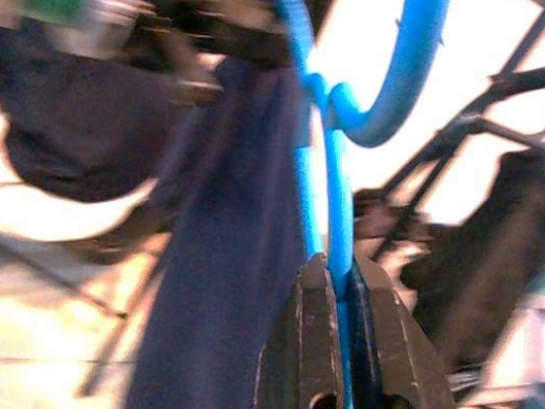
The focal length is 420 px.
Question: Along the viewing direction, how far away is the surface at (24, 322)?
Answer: 907 mm

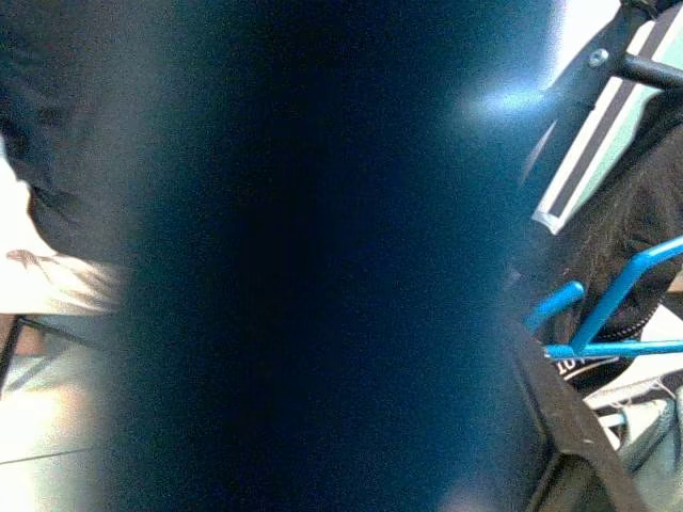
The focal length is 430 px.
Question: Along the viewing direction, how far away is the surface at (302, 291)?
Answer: 90 mm

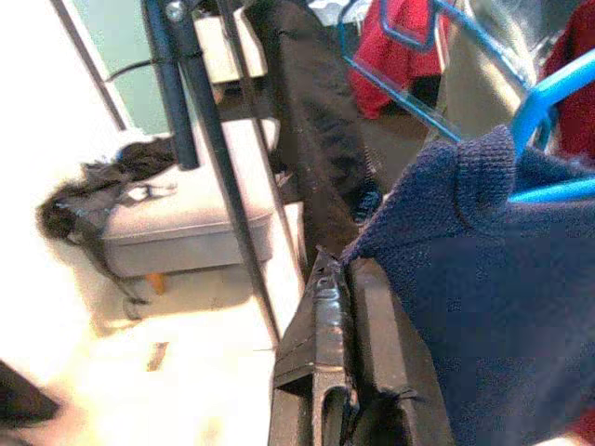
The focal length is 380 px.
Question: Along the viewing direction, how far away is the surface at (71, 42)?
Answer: 1041 mm

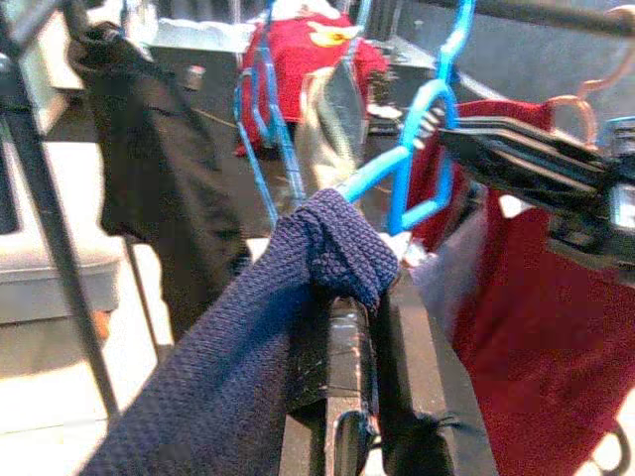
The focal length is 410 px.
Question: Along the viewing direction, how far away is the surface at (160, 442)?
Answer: 61 mm

